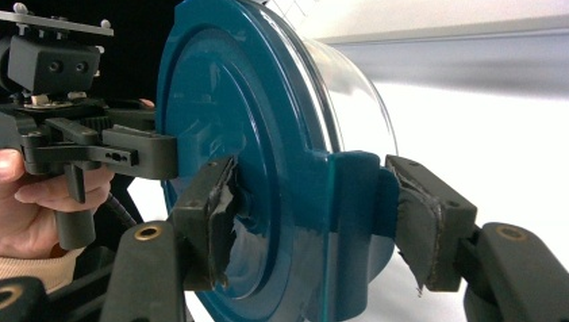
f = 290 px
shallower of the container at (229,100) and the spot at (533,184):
the container at (229,100)
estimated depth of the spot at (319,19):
34.6 cm
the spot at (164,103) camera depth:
17.2 cm
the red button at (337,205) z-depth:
not in this picture
